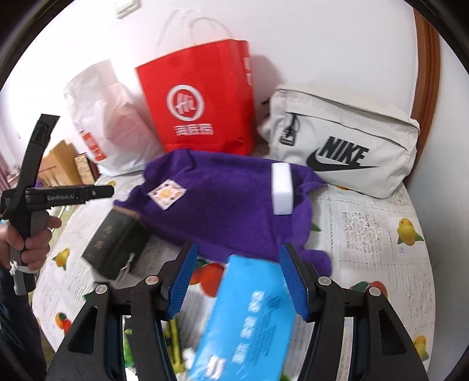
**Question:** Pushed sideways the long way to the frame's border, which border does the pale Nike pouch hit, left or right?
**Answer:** left

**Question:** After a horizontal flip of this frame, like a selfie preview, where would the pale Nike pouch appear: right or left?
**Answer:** left

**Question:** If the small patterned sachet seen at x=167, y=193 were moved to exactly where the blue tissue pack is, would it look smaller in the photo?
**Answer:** no

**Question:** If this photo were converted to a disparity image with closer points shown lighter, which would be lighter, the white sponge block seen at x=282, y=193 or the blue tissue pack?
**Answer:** the blue tissue pack

